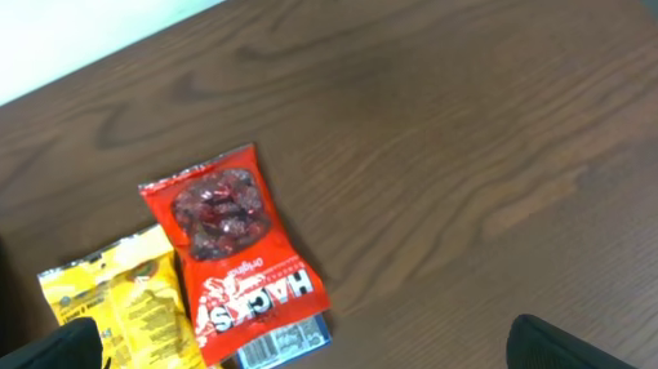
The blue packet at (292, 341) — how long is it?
7.6 cm.
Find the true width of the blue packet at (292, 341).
2.6 cm.
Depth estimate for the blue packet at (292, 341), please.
33.8 cm.
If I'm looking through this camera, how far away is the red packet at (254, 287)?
34.6 cm.
